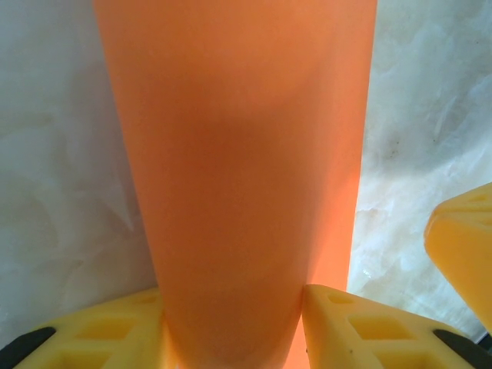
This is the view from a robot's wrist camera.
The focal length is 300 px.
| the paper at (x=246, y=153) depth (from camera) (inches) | 2.4 |
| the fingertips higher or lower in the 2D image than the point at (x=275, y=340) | higher |
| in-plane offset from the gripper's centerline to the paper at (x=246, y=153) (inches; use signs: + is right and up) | +0.0, +2.0 |
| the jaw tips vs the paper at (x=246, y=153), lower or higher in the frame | lower |
